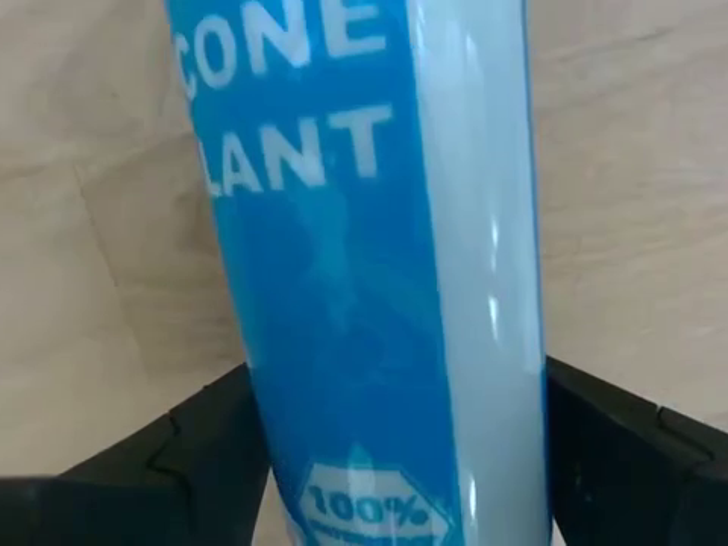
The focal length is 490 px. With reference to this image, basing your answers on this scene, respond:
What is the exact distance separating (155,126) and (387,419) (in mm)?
67

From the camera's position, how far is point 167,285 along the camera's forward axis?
97mm

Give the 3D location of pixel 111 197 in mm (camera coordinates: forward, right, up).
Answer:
(91, -48, 14)

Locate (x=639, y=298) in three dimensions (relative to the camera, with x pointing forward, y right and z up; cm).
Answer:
(10.8, 6.0, -0.5)

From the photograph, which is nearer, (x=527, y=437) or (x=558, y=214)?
(x=527, y=437)

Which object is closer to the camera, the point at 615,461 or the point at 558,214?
the point at 615,461

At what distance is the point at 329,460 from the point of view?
67 mm

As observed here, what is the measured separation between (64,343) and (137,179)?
38mm

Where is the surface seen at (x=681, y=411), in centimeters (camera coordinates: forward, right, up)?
(11.8, 7.5, -3.3)

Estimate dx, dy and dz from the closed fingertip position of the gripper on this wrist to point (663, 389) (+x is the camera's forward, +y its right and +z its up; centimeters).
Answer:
(0.6, 6.4, -0.7)

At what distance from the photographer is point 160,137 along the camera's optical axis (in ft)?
0.293

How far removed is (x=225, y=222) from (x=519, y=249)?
0.038m

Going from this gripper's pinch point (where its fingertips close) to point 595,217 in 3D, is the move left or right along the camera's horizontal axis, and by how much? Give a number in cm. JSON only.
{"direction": "right", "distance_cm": 4.2}

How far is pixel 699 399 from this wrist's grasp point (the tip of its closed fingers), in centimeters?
7.5

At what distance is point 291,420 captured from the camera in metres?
0.068

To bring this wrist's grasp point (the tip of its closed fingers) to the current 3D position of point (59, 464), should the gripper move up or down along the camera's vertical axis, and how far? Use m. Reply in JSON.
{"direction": "down", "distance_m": 0.023}

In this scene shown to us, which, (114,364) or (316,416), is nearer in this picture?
(316,416)

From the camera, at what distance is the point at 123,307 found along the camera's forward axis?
97mm

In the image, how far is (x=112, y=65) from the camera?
0.085 m

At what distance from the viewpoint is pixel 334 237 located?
0.059 m

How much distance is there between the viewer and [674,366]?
0.374 feet

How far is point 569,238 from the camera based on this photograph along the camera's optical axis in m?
0.103

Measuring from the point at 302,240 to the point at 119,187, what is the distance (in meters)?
0.051

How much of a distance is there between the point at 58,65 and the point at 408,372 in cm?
8.0

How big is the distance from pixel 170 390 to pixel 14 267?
39mm
